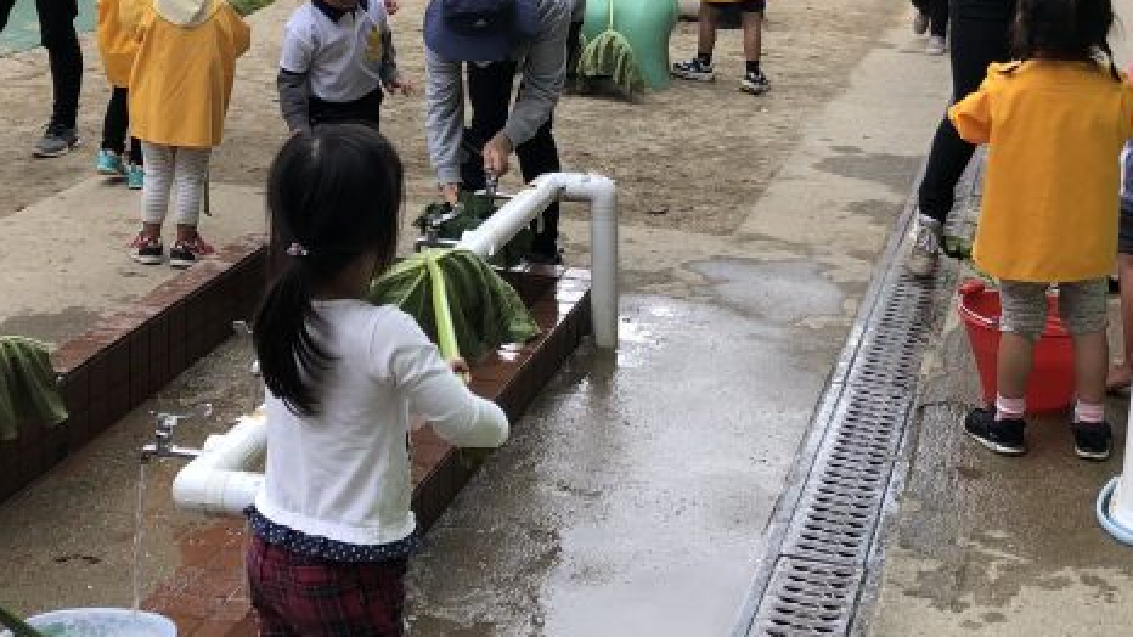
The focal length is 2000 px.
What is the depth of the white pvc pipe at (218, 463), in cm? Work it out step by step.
Opposite edges: (242, 416), (242, 515)
Real span ≈ 16.7 cm
Span in the image = 515 - 416 = 99 px
Depth = focal length × real span / span in the image = 2000 × 16.7 / 99 = 337.4 cm
